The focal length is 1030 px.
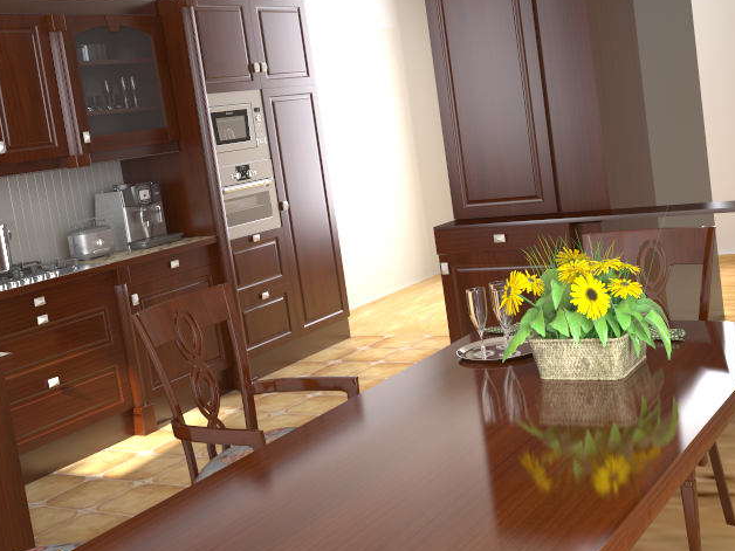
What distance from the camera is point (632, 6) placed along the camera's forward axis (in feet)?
14.7

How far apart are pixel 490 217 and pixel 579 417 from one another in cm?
276

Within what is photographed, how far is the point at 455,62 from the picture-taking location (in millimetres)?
4405

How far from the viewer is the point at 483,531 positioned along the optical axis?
4.46ft

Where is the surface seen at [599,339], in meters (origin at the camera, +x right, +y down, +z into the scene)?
(0.43, 0.12, 1.92)

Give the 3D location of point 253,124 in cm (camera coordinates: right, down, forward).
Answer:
(-61, -82, 560)

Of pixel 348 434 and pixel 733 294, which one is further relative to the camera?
pixel 733 294

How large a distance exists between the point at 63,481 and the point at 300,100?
2.56 m

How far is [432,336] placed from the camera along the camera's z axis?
236 inches

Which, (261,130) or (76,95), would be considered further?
(261,130)

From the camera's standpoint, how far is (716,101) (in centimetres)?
709

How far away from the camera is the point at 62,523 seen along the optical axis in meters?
3.87

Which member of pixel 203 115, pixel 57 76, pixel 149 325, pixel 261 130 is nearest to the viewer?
pixel 149 325

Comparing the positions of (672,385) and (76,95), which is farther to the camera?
(76,95)

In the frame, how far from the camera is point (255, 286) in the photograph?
557 cm

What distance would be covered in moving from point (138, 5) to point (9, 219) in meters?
1.21

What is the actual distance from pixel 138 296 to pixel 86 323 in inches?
13.0

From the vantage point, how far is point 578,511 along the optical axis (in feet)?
4.50

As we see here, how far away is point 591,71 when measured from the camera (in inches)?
161

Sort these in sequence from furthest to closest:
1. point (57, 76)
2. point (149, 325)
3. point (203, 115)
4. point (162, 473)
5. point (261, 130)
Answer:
point (261, 130) → point (203, 115) → point (57, 76) → point (162, 473) → point (149, 325)

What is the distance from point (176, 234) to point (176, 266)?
0.25m

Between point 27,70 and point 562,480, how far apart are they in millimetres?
3723

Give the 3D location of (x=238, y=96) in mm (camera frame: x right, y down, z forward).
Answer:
(-685, -952, 5501)
